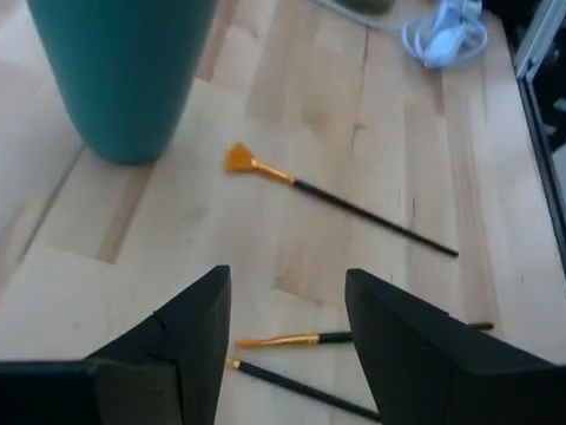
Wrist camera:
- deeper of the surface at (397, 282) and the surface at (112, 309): The surface at (397, 282)
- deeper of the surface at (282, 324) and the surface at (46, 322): The surface at (282, 324)
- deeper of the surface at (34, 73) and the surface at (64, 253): The surface at (34, 73)
